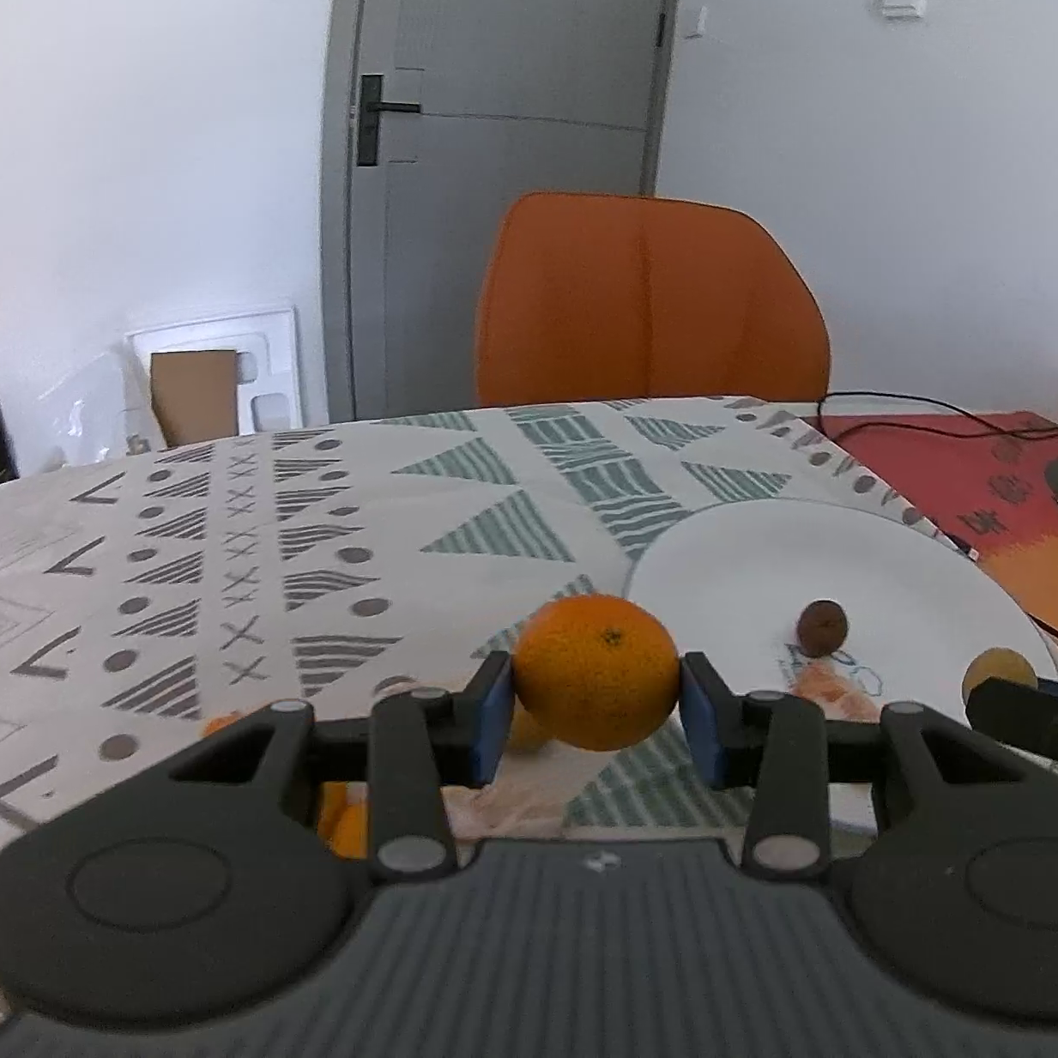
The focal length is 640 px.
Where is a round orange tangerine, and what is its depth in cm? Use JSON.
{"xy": [599, 673], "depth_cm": 13.2}
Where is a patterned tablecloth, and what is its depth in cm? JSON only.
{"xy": [281, 544], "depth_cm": 32.0}
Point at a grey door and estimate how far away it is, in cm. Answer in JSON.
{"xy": [504, 158], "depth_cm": 143.6}
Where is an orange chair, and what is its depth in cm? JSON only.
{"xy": [650, 304], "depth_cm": 78.7}
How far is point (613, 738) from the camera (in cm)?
13.3
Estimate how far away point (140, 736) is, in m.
0.20
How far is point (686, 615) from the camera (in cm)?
28.3
